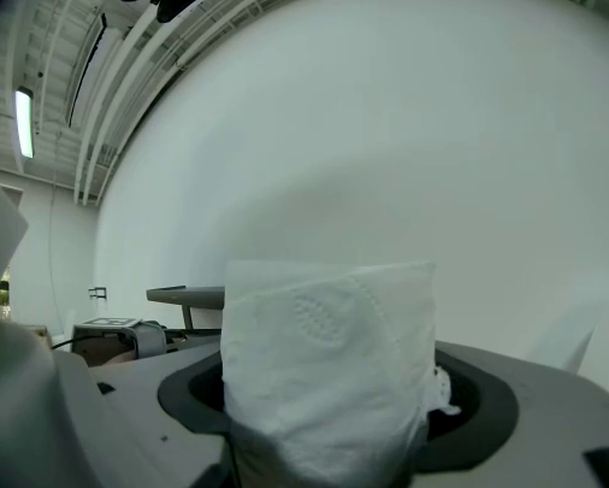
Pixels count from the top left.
**Range to the spot at (x=411, y=115) in millimetres? Answer in a sentence.**
From the look of it, the spot at (x=411, y=115) is 208 mm from the camera.

**The new toilet paper roll at (x=331, y=344) — depth in millimetres? Answer in a sentence.**
From where the picture was taken, the new toilet paper roll at (x=331, y=344) is about 64 mm away.

**At what distance from the camera does the spot at (x=279, y=117) appear in millimetres? Answer in a sentence.**
From the look of it, the spot at (x=279, y=117) is 322 mm from the camera.

